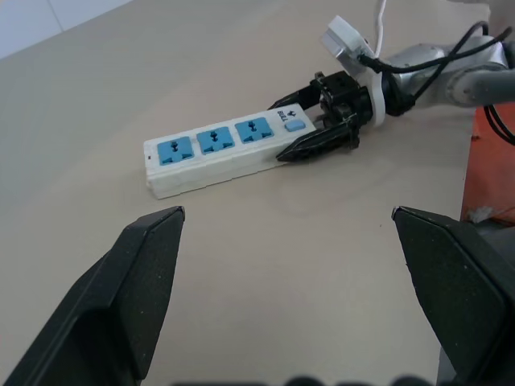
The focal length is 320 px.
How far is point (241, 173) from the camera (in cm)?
31.9
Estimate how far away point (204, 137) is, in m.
0.320
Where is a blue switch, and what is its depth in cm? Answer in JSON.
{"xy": [295, 125], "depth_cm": 31.9}
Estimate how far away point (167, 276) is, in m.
0.088
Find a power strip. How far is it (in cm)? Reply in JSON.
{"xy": [191, 160], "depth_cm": 30.1}
